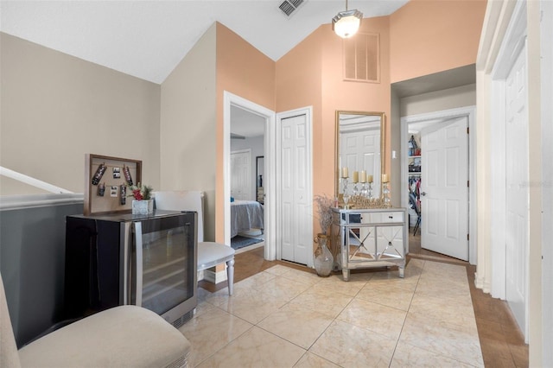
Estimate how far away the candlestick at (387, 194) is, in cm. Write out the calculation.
Edge pixels: (385, 182), (387, 207)
Physical span ≈ 31.3 cm
Span in pixels = √((387 − 385)² + (207 − 182)²) = 25 px
Focal length ≈ 240 px
Depth = focal length × physical span ÷ span in pixels = 240 × 31.3 ÷ 25 = 300.5 cm
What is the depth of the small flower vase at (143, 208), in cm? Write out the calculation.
Edge pixels: (131, 206), (153, 206)
Physical span ≈ 14.7 cm
Span in pixels = 153 − 131 = 22 px
Depth = focal length × physical span ÷ span in pixels = 240 × 14.7 ÷ 22 = 160.4 cm
